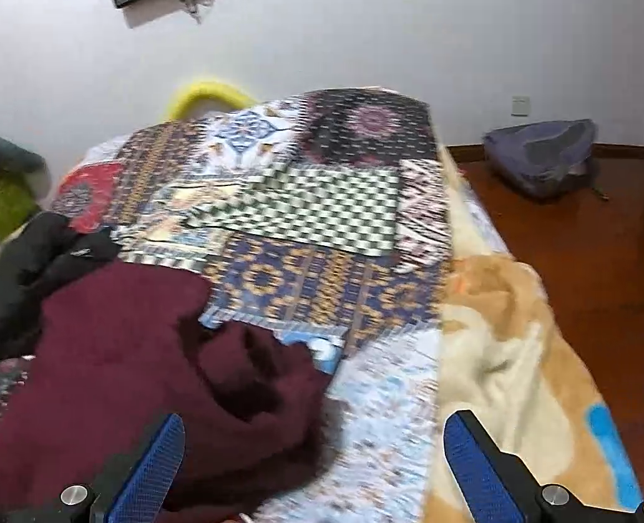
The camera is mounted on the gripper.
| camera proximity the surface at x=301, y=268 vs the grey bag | The surface at x=301, y=268 |
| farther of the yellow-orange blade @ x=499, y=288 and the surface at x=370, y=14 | Not in this picture |
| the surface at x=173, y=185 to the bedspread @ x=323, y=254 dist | 0.324 metres |
